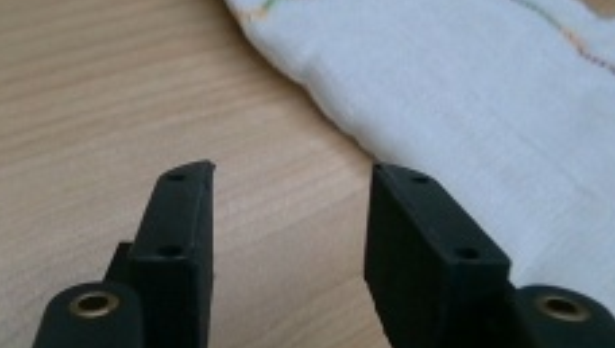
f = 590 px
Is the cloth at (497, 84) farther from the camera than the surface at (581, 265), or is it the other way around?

cloth at (497, 84)

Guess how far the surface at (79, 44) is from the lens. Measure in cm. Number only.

16.6

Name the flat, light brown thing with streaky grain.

A wooden surface, likely a tabletop

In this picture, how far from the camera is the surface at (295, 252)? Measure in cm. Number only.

14.8

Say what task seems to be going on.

Handling or folding a cloth

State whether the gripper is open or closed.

The gripper is open.

